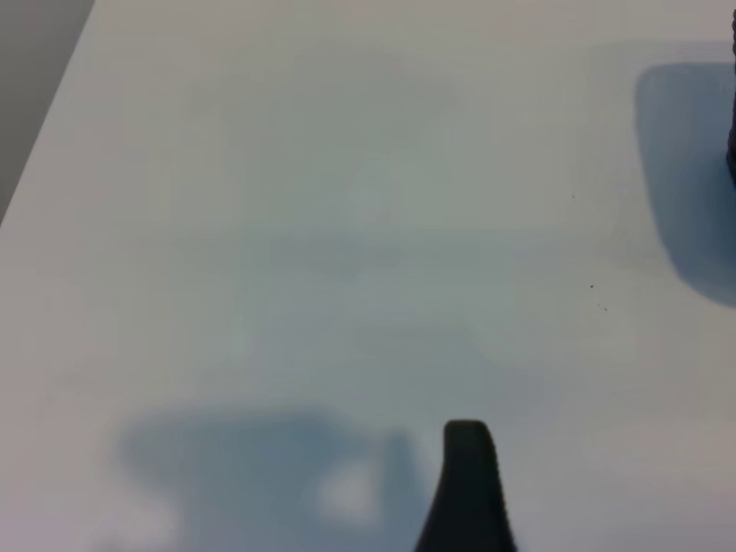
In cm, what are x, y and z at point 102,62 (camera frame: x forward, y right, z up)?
(45.3, -20.6, 15.0)

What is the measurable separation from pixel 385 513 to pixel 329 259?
0.146 meters

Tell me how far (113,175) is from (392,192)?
18.4 centimetres

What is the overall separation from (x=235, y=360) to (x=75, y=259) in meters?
0.123

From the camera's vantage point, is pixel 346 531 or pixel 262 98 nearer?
pixel 346 531

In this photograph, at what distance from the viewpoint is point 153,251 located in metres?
0.361

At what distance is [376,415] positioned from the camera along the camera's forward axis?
30.4cm

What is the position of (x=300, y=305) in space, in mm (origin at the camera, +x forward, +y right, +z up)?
(340, -43, -26)

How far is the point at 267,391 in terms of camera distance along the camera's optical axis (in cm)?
31.2

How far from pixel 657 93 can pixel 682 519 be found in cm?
29.2

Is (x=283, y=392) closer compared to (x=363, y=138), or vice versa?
(x=283, y=392)

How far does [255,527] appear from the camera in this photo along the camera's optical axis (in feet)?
0.908

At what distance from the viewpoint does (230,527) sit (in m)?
0.277

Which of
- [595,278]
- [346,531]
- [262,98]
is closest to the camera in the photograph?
[346,531]

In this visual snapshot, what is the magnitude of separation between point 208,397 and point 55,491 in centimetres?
8.0

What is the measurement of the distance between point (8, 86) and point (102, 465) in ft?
1.569

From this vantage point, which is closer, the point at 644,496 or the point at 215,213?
the point at 644,496

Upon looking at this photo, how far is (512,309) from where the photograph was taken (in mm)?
336

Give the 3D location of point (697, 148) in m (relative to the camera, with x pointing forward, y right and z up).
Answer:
(0.402, 0.216, 0.075)

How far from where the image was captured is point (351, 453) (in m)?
0.294

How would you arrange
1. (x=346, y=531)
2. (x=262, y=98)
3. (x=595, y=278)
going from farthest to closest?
(x=262, y=98) → (x=595, y=278) → (x=346, y=531)

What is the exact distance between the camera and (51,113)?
16.76 inches

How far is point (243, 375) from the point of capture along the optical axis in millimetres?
317
